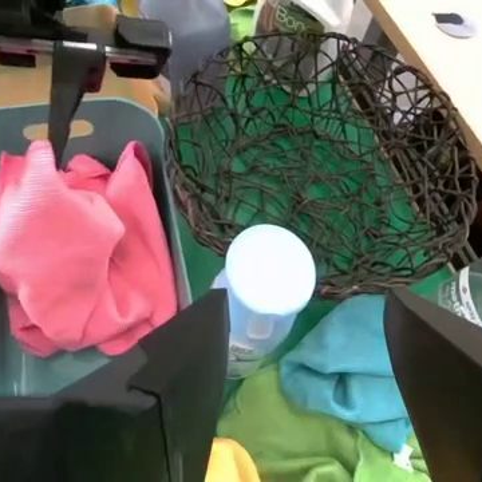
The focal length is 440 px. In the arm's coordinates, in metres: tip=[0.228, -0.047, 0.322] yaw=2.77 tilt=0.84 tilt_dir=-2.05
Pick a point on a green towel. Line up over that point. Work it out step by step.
Green towel: at (293, 435)
Spot straight below the gripper: (233, 426)
Error right in the picture ≈ 0.057 m
Error up in the picture ≈ -0.008 m
Picture right, in the arm's axes = (cos(yaw), sin(yaw)) = (cos(2.77), sin(2.77)) = (-0.932, 0.363)
Picture up, in the arm's axes = (-sin(yaw), cos(yaw)) = (-0.363, -0.932)
Move = error right · picture right + error up · picture up = 0.057 · (-0.932, 0.363) + (-0.008) · (-0.363, -0.932) = (-0.050, 0.028) m
Target = tip + move = (0.228, -0.047) + (-0.050, 0.028) = (0.178, -0.019) m
Length of the move = √((-0.050)² + 0.028²) = 0.057 m
Lined up to begin with (within 0.02 m)? 0.057 ≥ 0.02, so no
